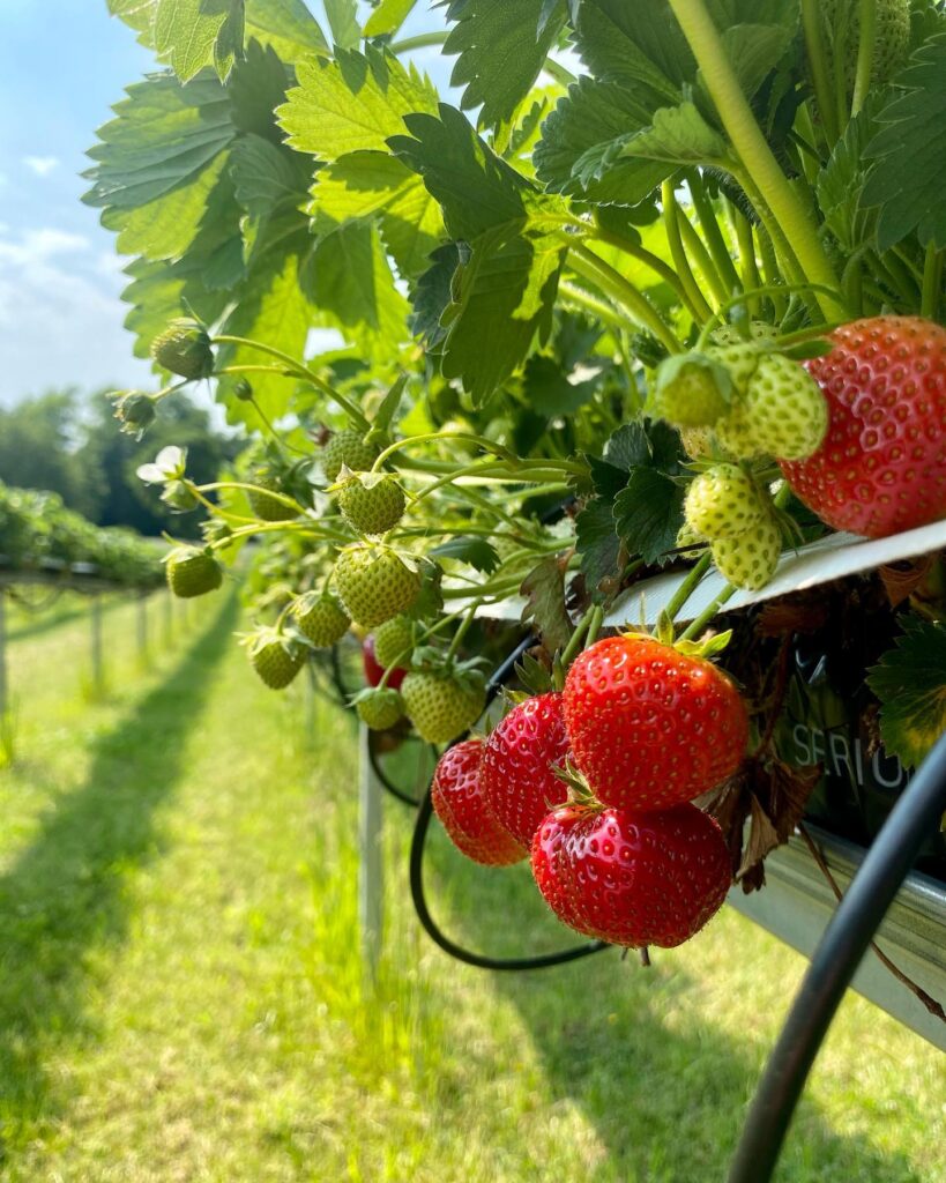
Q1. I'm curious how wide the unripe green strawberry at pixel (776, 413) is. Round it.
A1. 2 cm

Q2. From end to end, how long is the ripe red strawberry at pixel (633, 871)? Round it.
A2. 5 cm

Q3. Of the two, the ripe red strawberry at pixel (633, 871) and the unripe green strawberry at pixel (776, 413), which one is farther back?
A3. the ripe red strawberry

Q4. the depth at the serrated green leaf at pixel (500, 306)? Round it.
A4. 42 cm

